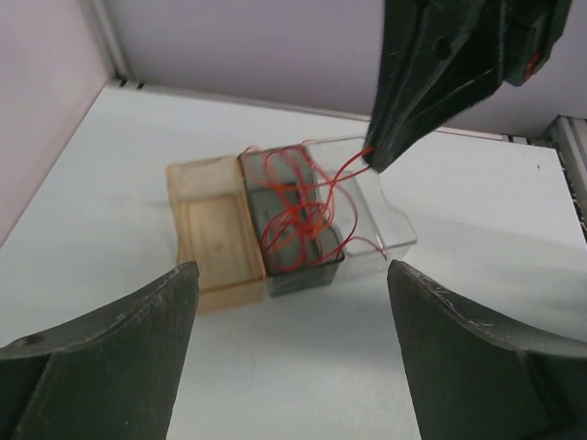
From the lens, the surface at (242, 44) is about 580 millimeters away.
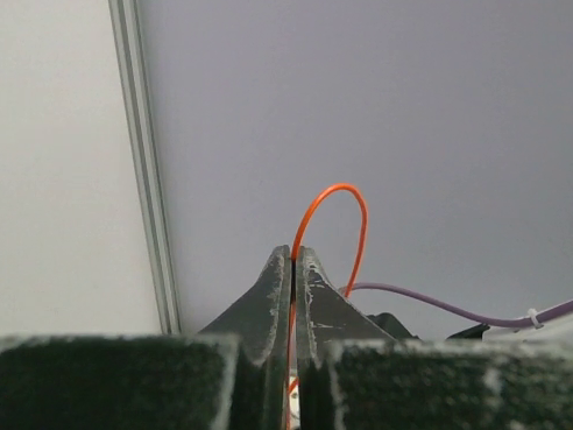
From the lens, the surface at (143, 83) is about 694 millimeters away.
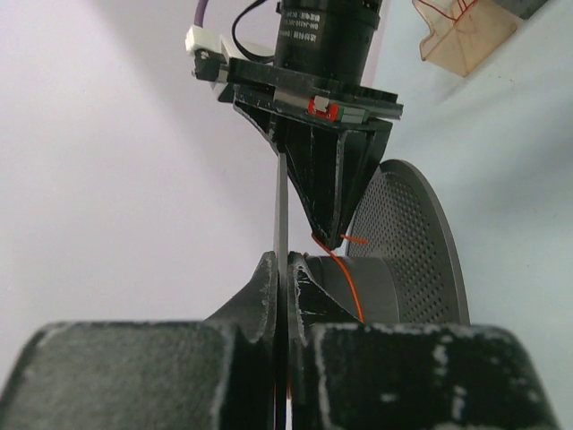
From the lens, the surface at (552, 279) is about 272 millimeters away.
